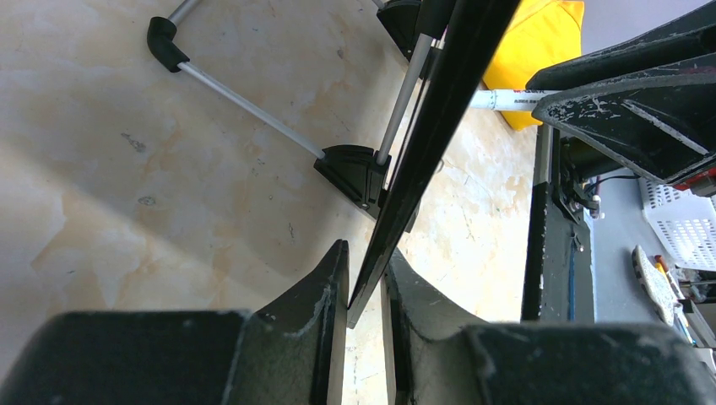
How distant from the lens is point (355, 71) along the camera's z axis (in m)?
0.26

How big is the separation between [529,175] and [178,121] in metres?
0.39

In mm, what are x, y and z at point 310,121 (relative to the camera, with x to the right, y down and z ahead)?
(-32, -48, 219)

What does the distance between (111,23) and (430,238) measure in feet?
0.73

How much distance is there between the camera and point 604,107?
6.46 inches

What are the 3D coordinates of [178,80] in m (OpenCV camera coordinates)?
(-0.088, -0.058, 0.172)

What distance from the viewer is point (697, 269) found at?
0.81m

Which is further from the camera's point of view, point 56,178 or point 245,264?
point 245,264

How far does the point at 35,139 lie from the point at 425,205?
223 mm

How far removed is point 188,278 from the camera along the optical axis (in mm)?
152

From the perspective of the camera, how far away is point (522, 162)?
424mm

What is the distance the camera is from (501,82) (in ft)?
1.30

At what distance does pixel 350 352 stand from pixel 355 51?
0.667 feet

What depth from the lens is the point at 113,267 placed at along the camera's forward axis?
5.34 inches

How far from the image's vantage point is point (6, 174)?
0.402 feet

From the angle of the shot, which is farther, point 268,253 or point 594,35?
point 594,35

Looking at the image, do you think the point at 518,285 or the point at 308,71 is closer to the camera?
the point at 308,71

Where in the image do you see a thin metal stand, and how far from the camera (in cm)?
(270, 121), 20.0 cm
